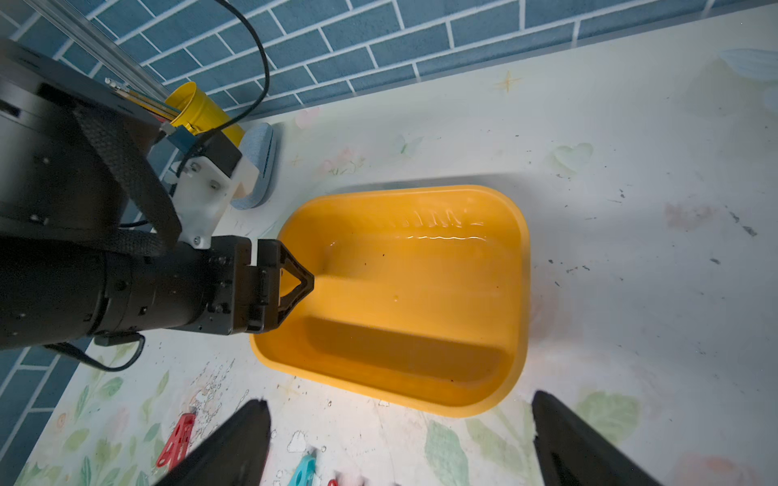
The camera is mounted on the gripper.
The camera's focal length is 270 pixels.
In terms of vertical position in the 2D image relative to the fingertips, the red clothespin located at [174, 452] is further down.
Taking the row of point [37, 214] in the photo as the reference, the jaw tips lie below it.
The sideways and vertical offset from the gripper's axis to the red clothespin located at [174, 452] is 253 millimeters left and 244 millimeters down.
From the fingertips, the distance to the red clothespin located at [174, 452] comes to 371 millimeters.
